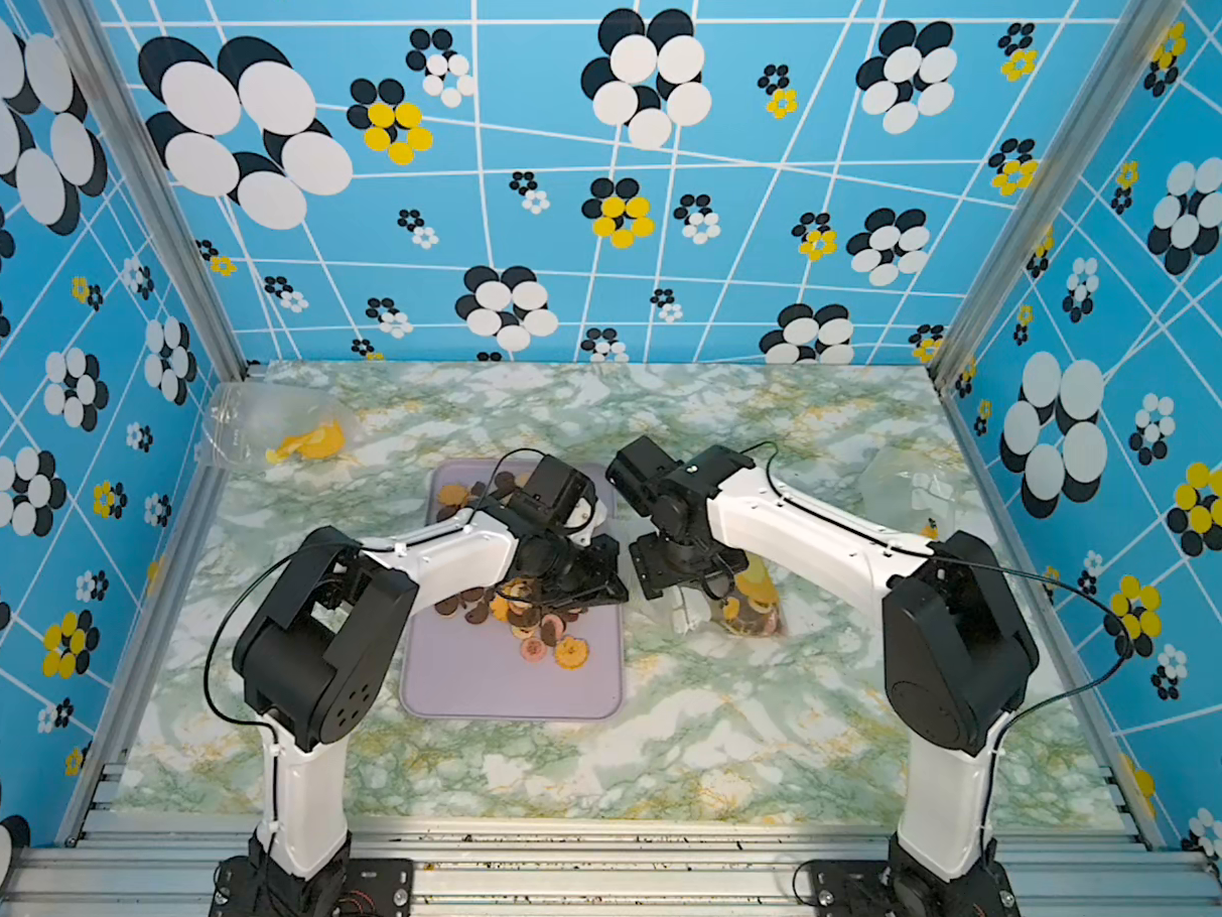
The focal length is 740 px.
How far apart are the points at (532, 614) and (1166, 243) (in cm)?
83.9
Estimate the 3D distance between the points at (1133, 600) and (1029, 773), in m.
0.242
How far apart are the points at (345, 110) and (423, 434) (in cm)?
46.6
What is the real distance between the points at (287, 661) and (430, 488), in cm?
56.4
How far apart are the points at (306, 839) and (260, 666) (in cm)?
19.9
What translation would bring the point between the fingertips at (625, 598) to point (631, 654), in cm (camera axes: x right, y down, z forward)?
0.8, 7.1, 0.3
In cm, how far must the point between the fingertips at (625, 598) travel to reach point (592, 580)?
10.5
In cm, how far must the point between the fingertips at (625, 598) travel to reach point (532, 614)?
11.9
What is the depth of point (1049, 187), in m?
0.974
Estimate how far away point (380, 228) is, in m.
1.068
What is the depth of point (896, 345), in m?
1.222
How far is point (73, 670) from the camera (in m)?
0.867
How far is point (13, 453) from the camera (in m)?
0.764
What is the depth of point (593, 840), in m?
0.818
